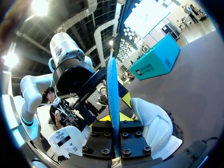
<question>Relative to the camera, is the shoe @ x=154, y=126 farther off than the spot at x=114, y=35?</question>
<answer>No</answer>
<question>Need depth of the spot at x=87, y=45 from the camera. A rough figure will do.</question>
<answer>507 cm</answer>
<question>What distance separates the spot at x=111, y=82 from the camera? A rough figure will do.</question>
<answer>7 cm</answer>
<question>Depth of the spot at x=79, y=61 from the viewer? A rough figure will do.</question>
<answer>13 cm</answer>
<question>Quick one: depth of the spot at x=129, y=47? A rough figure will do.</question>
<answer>610 cm</answer>
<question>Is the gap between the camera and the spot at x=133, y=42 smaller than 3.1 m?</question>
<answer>No</answer>
